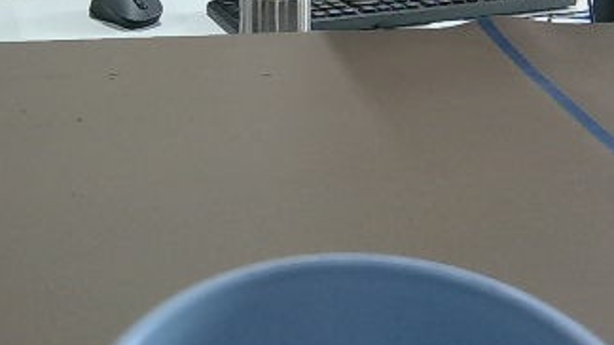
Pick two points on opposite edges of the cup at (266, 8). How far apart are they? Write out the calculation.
Actual size: about 5.6 cm
Edge pixels: (239, 8), (309, 8)
Size in pixels = 309 - 239 = 70 px
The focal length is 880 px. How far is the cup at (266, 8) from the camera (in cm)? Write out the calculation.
Depth = focal length * actual size / size in pixels = 880 * 5.6 / 70 = 70.4 cm
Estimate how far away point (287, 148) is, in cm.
46.5
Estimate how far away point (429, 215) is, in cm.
39.9
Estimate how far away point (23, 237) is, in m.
0.378
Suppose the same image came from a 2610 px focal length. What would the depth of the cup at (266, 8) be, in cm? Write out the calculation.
Depth = focal length * actual size / size in pixels = 2610 * 5.6 / 70 = 208.8 cm
